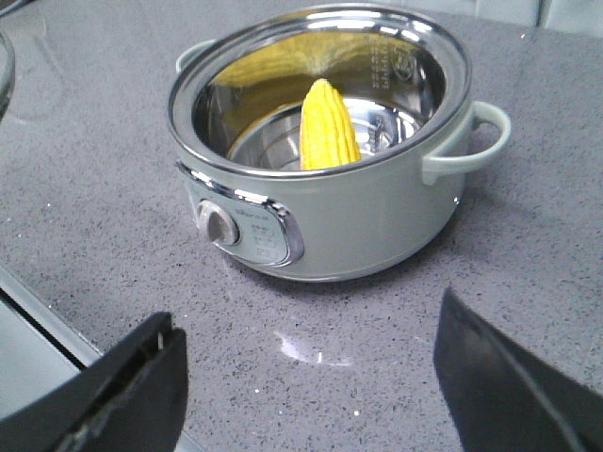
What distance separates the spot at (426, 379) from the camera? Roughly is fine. 33cm
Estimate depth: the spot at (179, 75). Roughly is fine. 40cm
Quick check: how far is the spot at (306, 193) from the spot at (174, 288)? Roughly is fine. 18cm
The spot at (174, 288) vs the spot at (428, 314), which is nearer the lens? The spot at (428, 314)
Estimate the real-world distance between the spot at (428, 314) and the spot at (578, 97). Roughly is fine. 33cm
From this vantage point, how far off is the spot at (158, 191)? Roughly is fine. 52cm
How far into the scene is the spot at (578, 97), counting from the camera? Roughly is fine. 52cm
